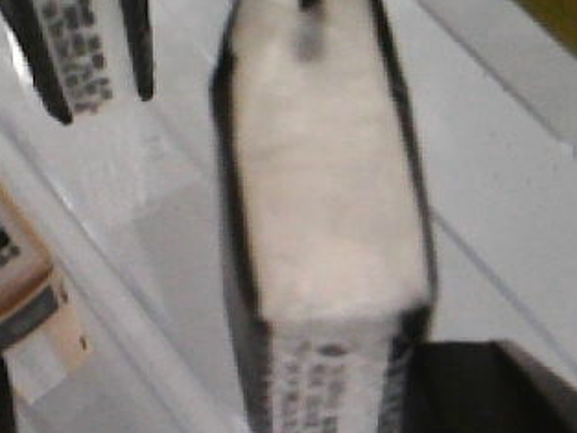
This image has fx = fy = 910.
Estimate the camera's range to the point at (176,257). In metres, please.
0.258 metres
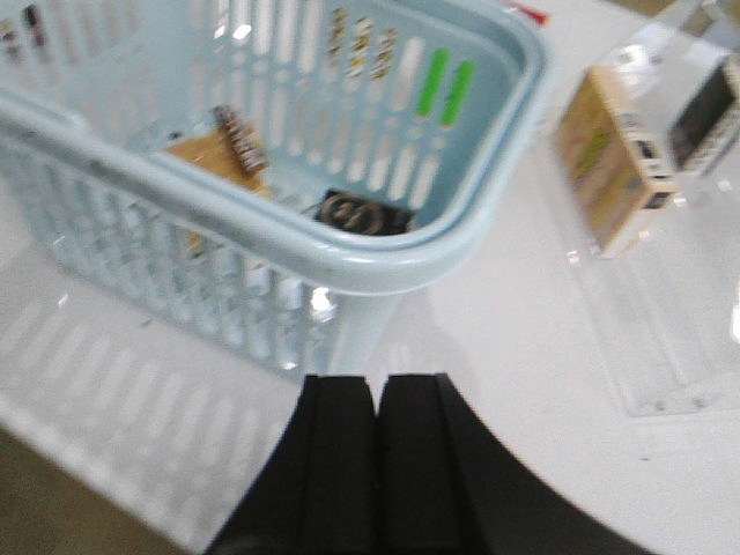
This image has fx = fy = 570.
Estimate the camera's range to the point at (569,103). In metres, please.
0.536 metres
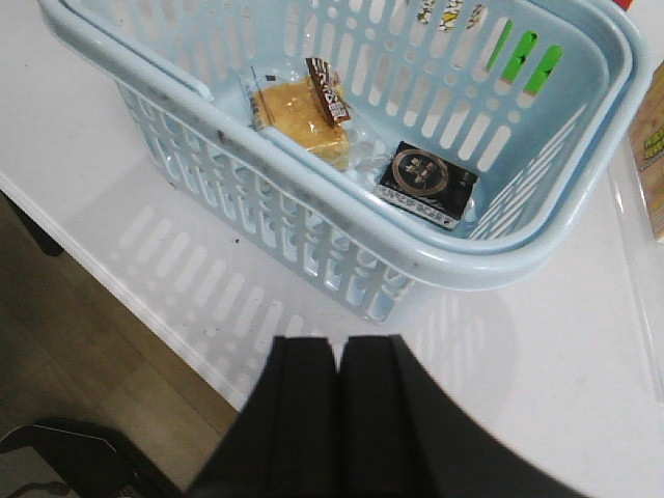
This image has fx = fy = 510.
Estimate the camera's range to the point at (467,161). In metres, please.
0.443 metres
